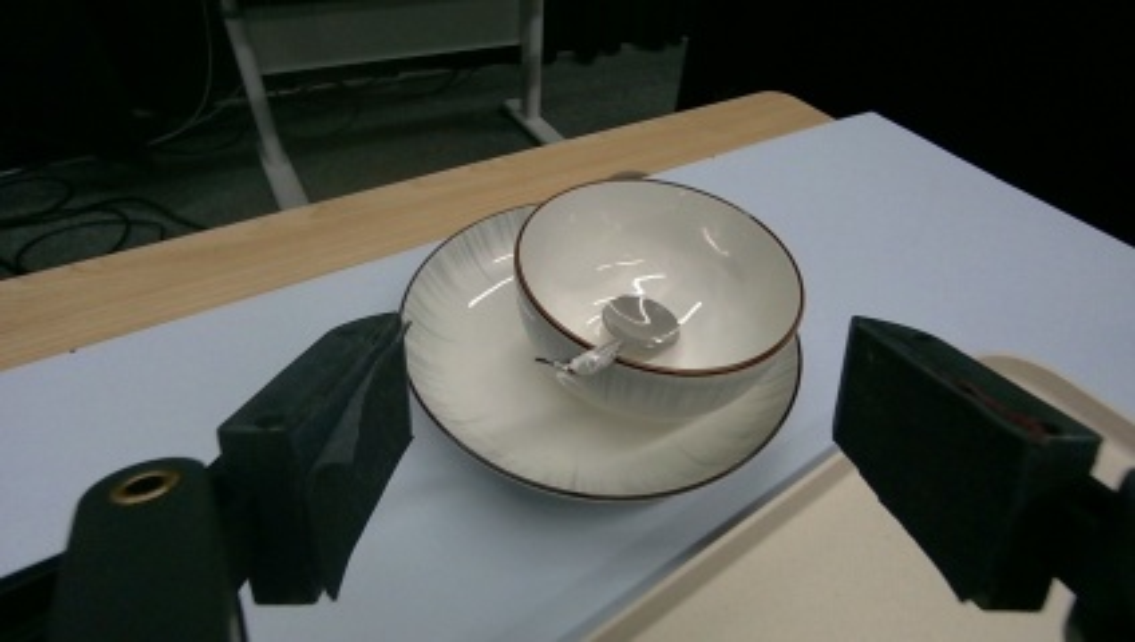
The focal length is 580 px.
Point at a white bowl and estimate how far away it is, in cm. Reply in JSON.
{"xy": [625, 236], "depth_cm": 26.7}
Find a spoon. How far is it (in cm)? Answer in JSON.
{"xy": [641, 322], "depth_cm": 25.8}
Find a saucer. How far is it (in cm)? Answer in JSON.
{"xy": [582, 450], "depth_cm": 23.8}
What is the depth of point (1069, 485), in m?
0.064
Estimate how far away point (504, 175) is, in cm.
43.4
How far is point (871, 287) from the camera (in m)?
0.344
